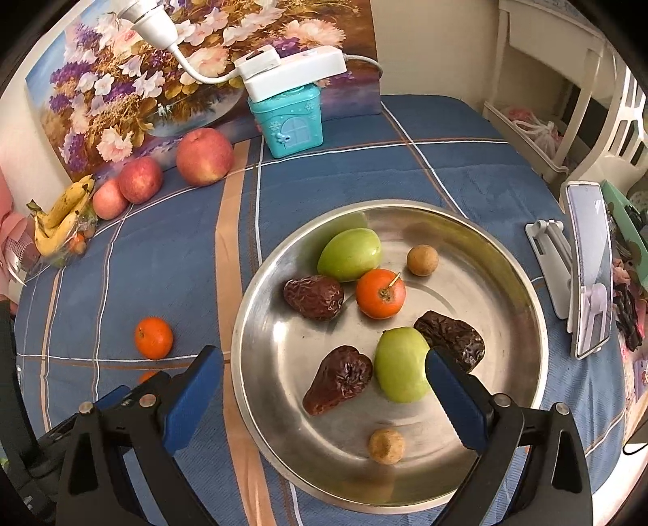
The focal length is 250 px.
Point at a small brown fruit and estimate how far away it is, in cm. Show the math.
Pixel: (421, 258)
Edges: (422, 244), (422, 276)
Size in pixels = 276 − 244 = 32 px
Actual size ≈ 2.4 cm
Distance from the camera = focal length × actual size ÷ size in pixels = 250 × 2.4 ÷ 32 = 18.8 cm
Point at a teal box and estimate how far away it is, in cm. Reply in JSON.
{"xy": [288, 119], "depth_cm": 23.7}
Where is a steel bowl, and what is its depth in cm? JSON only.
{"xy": [478, 283], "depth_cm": 17.6}
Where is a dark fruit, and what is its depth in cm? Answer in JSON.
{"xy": [345, 371], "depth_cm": 14.1}
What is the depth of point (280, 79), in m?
0.197
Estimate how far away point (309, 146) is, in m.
0.279
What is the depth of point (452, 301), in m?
0.179
